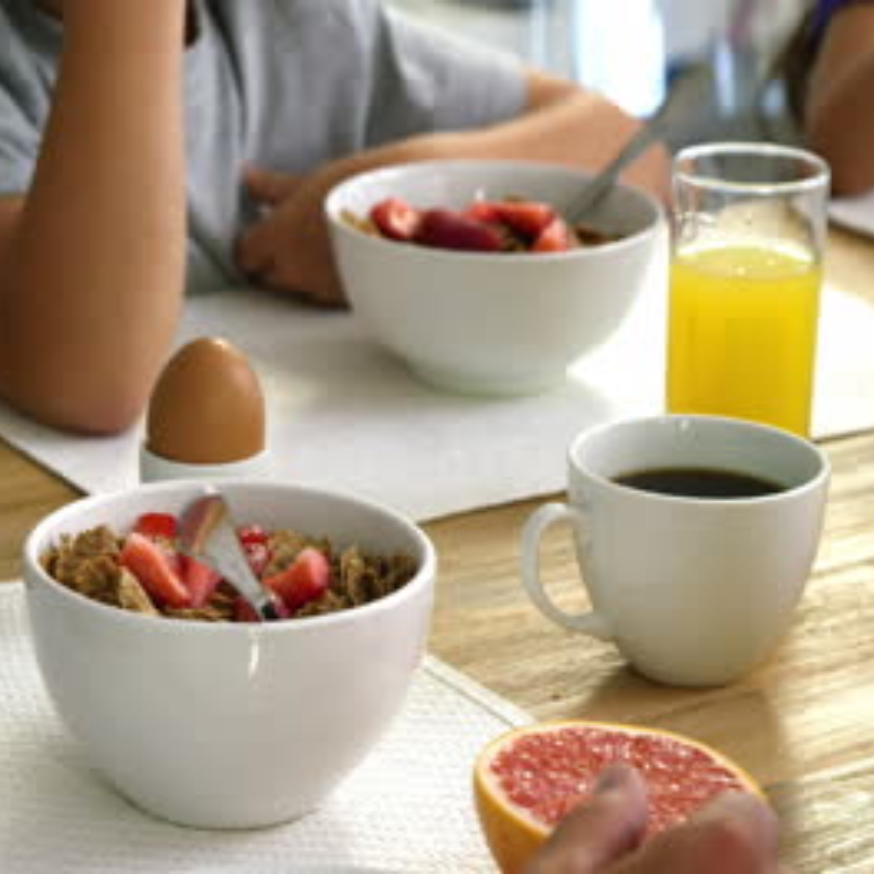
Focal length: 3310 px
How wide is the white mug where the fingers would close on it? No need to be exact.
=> around 0.1 m
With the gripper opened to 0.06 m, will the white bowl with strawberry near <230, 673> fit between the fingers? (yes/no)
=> no
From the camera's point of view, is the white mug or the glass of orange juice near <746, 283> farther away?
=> the glass of orange juice
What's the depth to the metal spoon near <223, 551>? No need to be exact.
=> around 1.2 m
